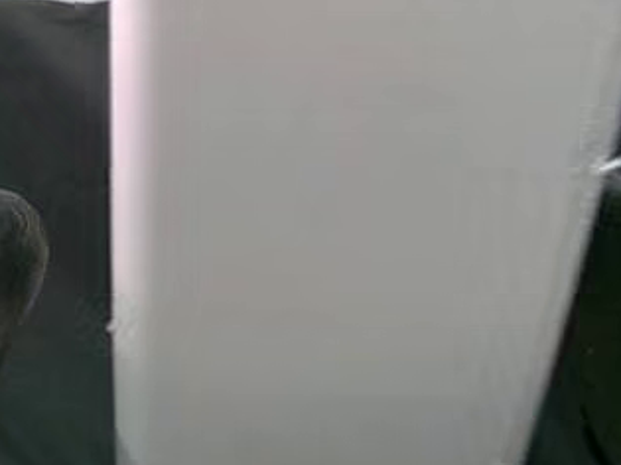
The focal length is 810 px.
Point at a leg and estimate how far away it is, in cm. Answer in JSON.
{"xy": [357, 158], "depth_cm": 6.6}
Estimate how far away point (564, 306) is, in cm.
7.0
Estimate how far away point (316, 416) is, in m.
0.07
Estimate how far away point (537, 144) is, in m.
0.06
